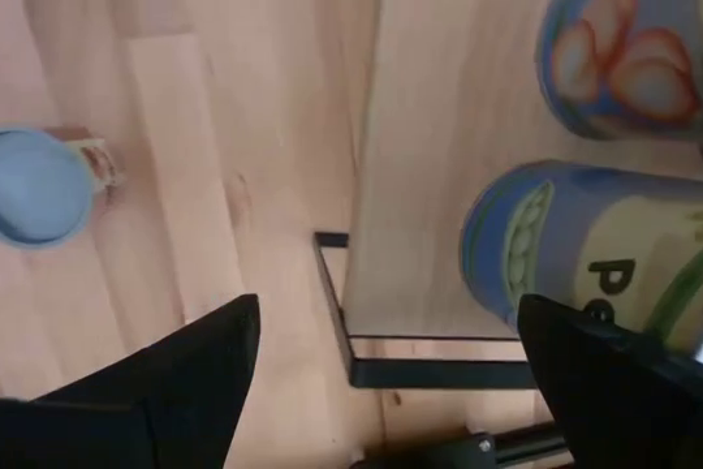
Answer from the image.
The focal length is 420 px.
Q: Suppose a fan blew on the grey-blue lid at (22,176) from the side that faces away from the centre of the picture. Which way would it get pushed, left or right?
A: right
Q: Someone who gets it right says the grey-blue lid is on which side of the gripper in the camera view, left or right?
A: left
